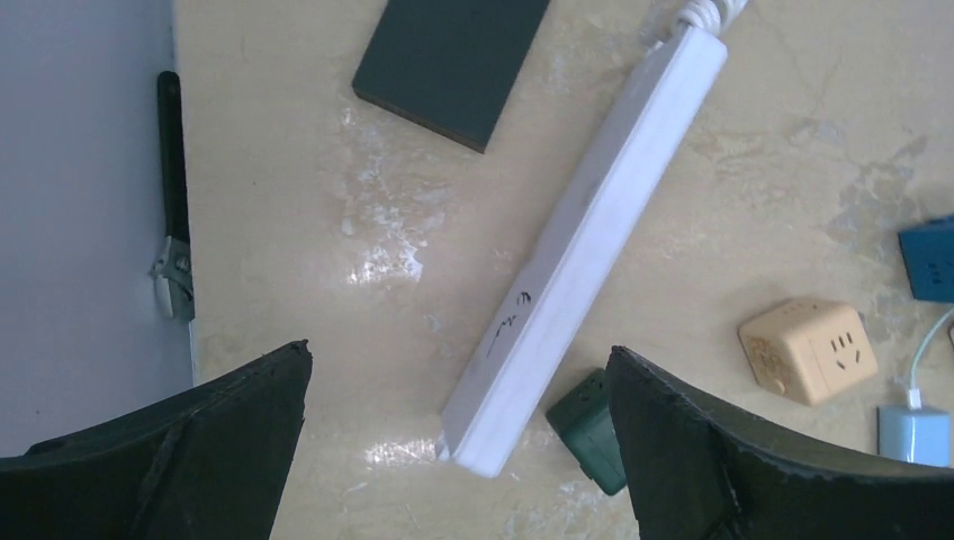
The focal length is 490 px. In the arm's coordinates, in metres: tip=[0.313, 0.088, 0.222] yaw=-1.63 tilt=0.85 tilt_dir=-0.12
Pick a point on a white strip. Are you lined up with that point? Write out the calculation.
White strip: pixel (585, 236)
Spot straight below the gripper: (449, 308)
Gap right in the picture ≈ 0.077 m
Gap up in the picture ≈ 0.047 m
Picture right, in the arm's axes = (cos(yaw), sin(yaw)) = (cos(-1.63), sin(-1.63)) = (-0.059, -0.998)
Picture up, in the arm's axes = (-sin(yaw), cos(yaw)) = (0.998, -0.059)
Move = gap right × picture right + gap up × picture up = 0.077 × (-0.059, -0.998) + 0.047 × (0.998, -0.059) = (0.042, -0.080) m
New position = tip + move = (0.313, 0.088) + (0.042, -0.080) = (0.355, 0.008) m
Distance to move = √(0.042² + (-0.080)²) = 0.090 m
Lined up (within 0.02 m)? 0.090 ≥ 0.02, so no
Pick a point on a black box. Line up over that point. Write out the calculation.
Black box: pixel (450, 56)
Spot straight below the gripper: (449, 308)
Gap right in the picture ≈ -0.001 m
Gap up in the picture ≈ 0.171 m
Picture right, in the arm's axes = (cos(yaw), sin(yaw)) = (cos(-1.63), sin(-1.63)) = (-0.059, -0.998)
Picture up, in the arm's axes = (-sin(yaw), cos(yaw)) = (0.998, -0.059)
Move = gap right × picture right + gap up × picture up = -0.001 × (-0.059, -0.998) + 0.171 × (0.998, -0.059) = (0.171, -0.009) m
New position = tip + move = (0.313, 0.088) + (0.171, -0.009) = (0.484, 0.079) m
Distance to move = √(0.171² + (-0.009)²) = 0.171 m
Lined up before the move (within 0.02 m)? 0.171 ≥ 0.02, so no
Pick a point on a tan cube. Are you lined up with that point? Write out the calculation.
Tan cube: pixel (809, 349)
Spot straight below the gripper: (449, 308)
Gap right in the picture ≈ 0.240 m
Gap up in the picture ≈ -0.024 m
Picture right, in the arm's axes = (cos(yaw), sin(yaw)) = (cos(-1.63), sin(-1.63)) = (-0.059, -0.998)
Picture up, in the arm's axes = (-sin(yaw), cos(yaw)) = (0.998, -0.059)
Move = gap right × picture right + gap up × picture up = 0.240 × (-0.059, -0.998) + (-0.024) × (0.998, -0.059) = (-0.038, -0.238) m
New position = tip + move = (0.313, 0.088) + (-0.038, -0.238) = (0.275, -0.150) m
Distance to move = √((-0.038)² + (-0.238)²) = 0.241 m
Lined up (within 0.02 m)? 0.241 ≥ 0.02, so no
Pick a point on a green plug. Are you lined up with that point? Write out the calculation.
Green plug: pixel (585, 428)
Spot straight below the gripper: (449, 308)
Gap right in the picture ≈ 0.086 m
Gap up in the picture ≈ -0.073 m
Picture right, in the arm's axes = (cos(yaw), sin(yaw)) = (cos(-1.63), sin(-1.63)) = (-0.059, -0.998)
Picture up, in the arm's axes = (-sin(yaw), cos(yaw)) = (0.998, -0.059)
Move = gap right × picture right + gap up × picture up = 0.086 × (-0.059, -0.998) + (-0.073) × (0.998, -0.059) = (-0.078, -0.082) m
New position = tip + move = (0.313, 0.088) + (-0.078, -0.082) = (0.235, 0.006) m
Distance to move = √((-0.078)² + (-0.082)²) = 0.113 m
Lined up (within 0.02 m)? 0.113 ≥ 0.02, so no
